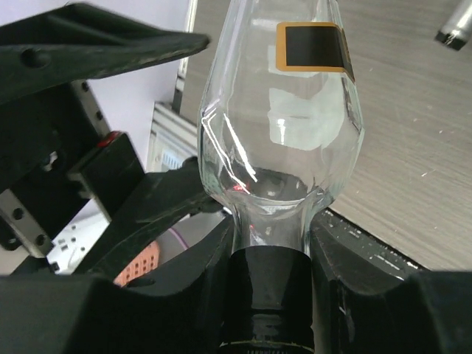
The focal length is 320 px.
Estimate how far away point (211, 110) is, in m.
0.120
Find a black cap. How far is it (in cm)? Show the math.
Position in the image: (453, 42)
Opposite edges: (436, 35), (463, 46)
Span in the image = √((463 − 436)² + (46 − 35)²) = 29 px
Physical span ≈ 2.6 cm
Distance from the camera = focal length × physical span / span in the image = 320 × 2.6 / 29 = 28.7 cm
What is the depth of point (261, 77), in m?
0.117
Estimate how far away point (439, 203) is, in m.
0.410
